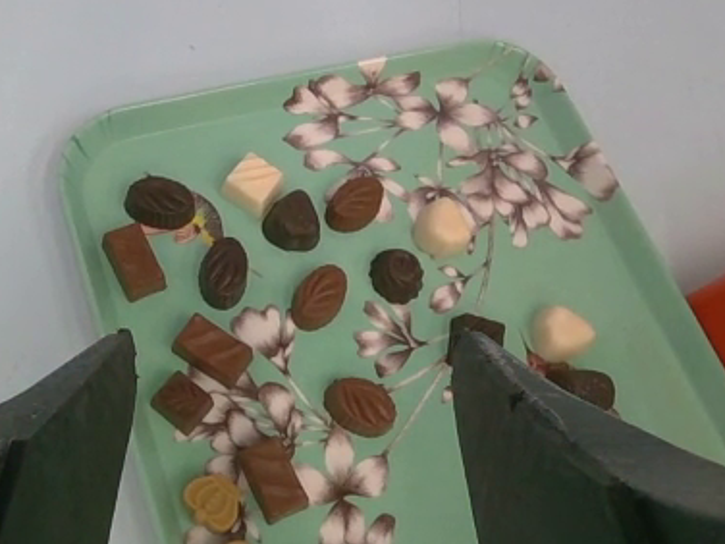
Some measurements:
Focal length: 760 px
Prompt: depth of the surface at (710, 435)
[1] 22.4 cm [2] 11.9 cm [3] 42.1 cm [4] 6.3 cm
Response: [3] 42.1 cm

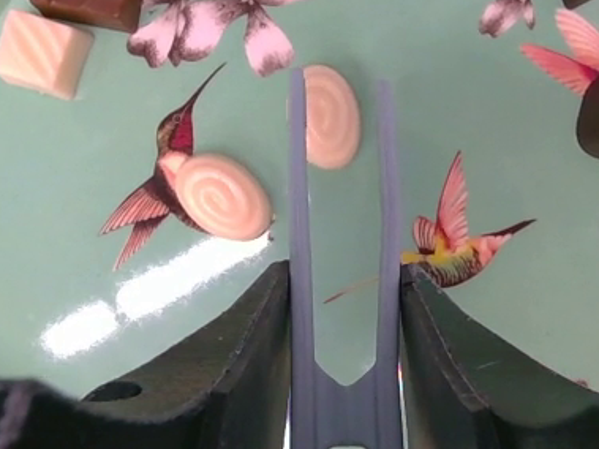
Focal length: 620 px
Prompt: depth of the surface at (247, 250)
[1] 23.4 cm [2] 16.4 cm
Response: [1] 23.4 cm

